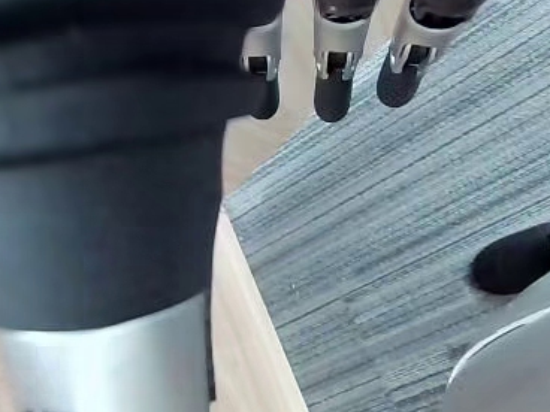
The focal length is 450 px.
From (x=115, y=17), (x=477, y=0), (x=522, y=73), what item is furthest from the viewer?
(x=522, y=73)

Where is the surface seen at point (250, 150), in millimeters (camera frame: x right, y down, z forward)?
(-33, -72, 584)

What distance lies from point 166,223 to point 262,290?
64.1 centimetres

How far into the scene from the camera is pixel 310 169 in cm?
67.8

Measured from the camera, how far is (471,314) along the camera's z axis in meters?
0.566

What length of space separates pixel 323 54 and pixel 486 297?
0.496m

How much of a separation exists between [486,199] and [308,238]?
242mm

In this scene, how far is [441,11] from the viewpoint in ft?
0.383

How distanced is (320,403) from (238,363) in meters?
0.132

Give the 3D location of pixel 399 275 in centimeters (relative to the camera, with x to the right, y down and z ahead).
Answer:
(16.7, 9.4, 60.7)

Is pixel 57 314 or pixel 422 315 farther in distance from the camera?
pixel 422 315

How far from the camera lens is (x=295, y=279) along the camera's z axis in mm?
669

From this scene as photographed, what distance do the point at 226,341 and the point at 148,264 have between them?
0.600 metres

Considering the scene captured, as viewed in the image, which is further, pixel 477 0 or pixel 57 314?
pixel 477 0

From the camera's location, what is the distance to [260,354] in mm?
618

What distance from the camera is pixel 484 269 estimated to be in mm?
560

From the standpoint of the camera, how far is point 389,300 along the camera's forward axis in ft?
1.999

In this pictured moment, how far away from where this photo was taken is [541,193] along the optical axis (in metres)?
0.549

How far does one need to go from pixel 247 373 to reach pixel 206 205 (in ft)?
1.946

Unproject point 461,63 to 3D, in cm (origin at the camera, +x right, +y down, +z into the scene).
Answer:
(24.4, -18.7, 60.5)

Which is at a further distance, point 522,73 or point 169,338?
point 522,73

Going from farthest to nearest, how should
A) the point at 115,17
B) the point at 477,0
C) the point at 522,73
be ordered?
1. the point at 522,73
2. the point at 477,0
3. the point at 115,17

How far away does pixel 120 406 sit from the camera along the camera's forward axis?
0.060 m
